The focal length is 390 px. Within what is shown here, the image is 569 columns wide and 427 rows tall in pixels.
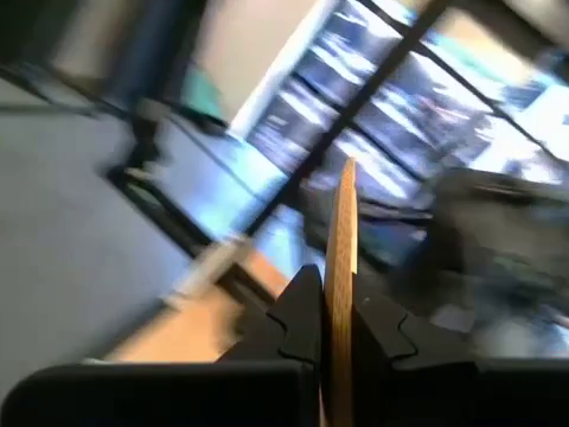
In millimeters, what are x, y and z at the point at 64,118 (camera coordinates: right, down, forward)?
(-1308, -568, 2296)

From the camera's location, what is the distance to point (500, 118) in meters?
3.142

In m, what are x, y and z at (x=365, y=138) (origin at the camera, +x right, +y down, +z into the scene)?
(0.752, -0.695, 3.547)

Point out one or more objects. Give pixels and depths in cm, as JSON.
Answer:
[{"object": "wooden utensil", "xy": [343, 275], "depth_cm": 8.9}]

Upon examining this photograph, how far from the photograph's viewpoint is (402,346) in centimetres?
6.1

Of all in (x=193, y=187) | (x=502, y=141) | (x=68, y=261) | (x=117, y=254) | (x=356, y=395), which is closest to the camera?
(x=356, y=395)

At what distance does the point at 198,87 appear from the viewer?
11.749 ft

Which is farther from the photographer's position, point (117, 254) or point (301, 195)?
point (117, 254)

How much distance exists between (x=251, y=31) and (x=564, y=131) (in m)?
2.711

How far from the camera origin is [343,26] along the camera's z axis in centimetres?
328.5

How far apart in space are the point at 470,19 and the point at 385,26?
0.654 meters

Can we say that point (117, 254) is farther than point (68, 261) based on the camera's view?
Yes

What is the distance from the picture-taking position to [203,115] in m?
3.469

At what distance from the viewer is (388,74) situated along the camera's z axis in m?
0.506

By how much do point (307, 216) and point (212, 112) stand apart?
3204mm

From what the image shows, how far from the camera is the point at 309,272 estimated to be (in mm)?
100

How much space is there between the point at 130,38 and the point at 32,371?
6.828 ft

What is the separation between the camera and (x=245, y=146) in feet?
12.663
